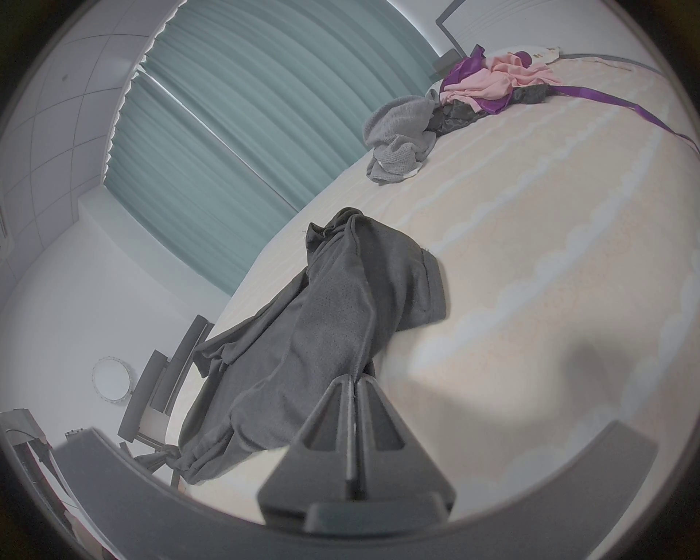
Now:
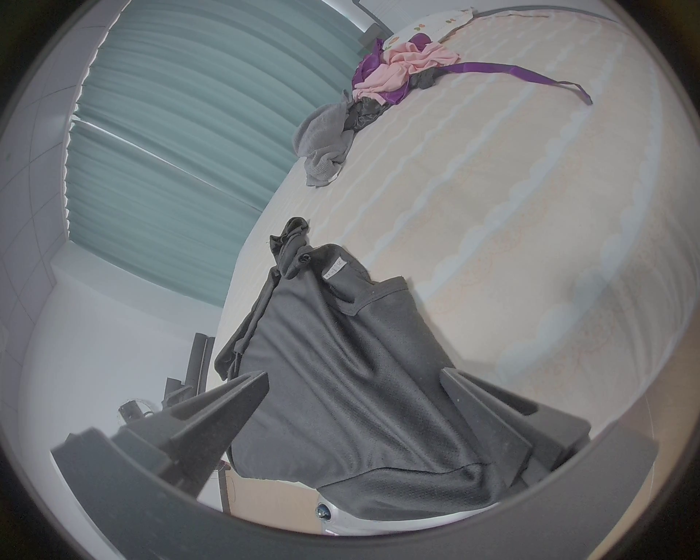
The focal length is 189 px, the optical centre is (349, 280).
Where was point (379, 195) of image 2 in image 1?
[514, 194]
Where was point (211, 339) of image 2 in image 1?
[210, 326]
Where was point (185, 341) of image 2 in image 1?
[184, 319]
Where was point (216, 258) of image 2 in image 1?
[239, 247]
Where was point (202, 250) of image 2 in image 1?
[228, 235]
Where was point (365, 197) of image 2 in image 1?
[485, 194]
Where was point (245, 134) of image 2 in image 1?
[301, 130]
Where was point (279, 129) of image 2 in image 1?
[336, 135]
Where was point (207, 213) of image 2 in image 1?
[243, 200]
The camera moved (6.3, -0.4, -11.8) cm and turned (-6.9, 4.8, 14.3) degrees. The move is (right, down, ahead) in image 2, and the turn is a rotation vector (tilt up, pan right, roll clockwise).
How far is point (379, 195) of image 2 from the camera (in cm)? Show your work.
Match in image 1: (514, 194)
Lens distortion: too large to triangulate
Depth: about 23.1 cm
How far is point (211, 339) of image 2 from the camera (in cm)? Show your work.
Match in image 1: (210, 326)
Lens distortion: too large to triangulate
Depth: about 205.2 cm
